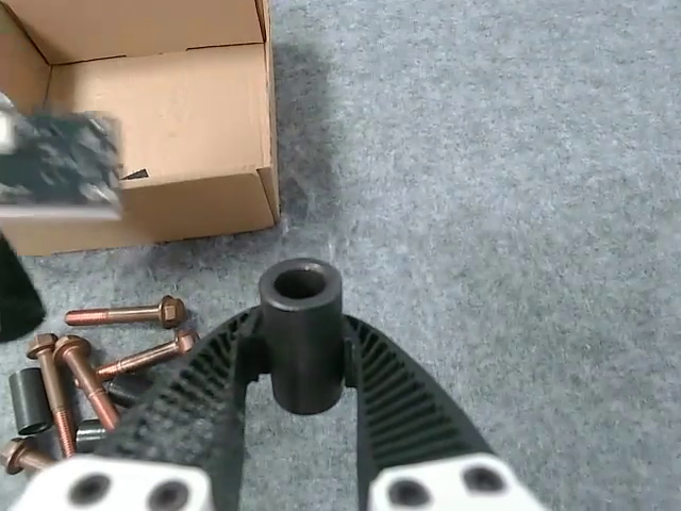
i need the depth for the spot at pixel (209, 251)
around 31.9 cm
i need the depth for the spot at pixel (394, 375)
around 10.5 cm
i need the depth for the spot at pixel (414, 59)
around 38.4 cm
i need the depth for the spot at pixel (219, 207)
around 29.1 cm
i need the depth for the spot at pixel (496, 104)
around 35.8 cm
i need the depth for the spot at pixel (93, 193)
around 14.8 cm
